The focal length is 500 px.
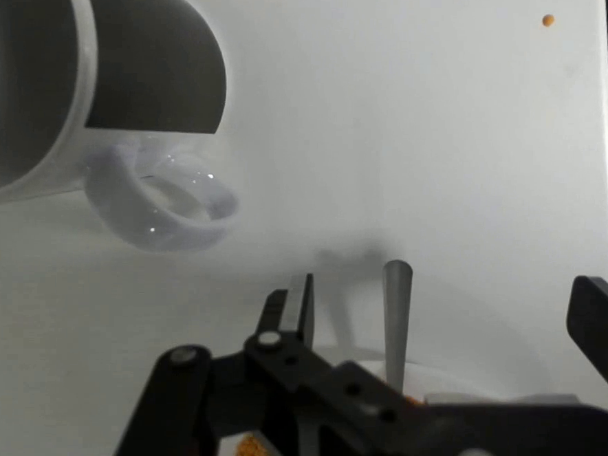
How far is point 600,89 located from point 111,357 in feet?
0.864

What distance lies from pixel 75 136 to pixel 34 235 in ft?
0.487

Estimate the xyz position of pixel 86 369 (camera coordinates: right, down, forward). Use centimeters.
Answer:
(-11.2, 7.3, 26.9)

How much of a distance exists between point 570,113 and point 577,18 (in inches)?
1.50

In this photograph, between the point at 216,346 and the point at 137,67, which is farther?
the point at 216,346

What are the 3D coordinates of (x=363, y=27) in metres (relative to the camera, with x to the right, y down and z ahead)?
(0.026, -0.087, 0.214)

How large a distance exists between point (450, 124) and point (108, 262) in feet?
0.582

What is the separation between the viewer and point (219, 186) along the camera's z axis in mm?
215

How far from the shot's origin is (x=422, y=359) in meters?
0.233

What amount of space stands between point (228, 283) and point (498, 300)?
0.422 ft

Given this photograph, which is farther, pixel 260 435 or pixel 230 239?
pixel 230 239

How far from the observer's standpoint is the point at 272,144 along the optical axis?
0.231 m

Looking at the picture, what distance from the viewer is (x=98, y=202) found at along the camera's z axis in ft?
0.516

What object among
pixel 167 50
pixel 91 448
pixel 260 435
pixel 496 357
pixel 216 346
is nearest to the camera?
pixel 260 435

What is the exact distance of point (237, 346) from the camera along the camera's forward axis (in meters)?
0.250

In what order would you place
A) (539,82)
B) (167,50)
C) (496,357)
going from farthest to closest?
(496,357)
(539,82)
(167,50)

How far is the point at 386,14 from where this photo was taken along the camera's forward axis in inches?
8.32

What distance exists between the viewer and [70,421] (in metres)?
0.276

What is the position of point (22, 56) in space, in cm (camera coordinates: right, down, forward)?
(-11.2, -6.9, 21.3)

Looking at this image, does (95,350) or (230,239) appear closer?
(230,239)

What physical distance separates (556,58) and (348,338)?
155 millimetres

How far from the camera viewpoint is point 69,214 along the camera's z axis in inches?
10.10

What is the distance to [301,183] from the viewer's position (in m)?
0.231
